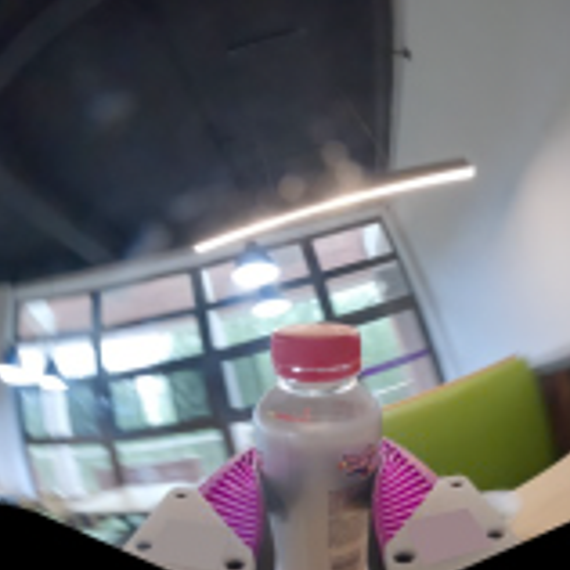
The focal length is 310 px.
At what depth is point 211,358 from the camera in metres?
3.212

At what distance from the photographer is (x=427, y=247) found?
2.645 m

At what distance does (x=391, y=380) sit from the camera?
2.954 metres

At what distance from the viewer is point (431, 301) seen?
293.5 centimetres

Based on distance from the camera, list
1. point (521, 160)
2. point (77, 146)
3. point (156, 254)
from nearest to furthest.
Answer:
point (521, 160) → point (77, 146) → point (156, 254)

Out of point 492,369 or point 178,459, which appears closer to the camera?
point 492,369

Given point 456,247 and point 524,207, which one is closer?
point 524,207

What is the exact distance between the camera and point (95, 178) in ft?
7.841

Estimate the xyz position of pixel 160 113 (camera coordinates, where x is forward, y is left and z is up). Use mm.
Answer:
(2086, 1015, 1378)

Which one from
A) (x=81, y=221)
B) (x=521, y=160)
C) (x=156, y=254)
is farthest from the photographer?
(x=156, y=254)

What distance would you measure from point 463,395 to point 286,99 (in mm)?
2378

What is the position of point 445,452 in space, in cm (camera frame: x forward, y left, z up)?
(102.6, -64.4, -67.4)

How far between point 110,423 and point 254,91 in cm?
357.8

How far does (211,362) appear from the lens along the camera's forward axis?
3.194 metres

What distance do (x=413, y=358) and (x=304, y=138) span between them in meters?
2.401

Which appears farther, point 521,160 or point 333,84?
point 333,84

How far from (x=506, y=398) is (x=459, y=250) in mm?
1323

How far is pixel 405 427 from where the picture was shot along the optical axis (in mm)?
1121

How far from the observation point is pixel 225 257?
3.568 m

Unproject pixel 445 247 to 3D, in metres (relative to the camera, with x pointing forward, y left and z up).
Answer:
(2.292, -1.275, 0.330)

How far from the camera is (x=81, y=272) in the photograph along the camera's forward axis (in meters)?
3.245

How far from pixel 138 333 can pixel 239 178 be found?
204.9 cm

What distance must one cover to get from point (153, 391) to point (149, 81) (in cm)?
298.0
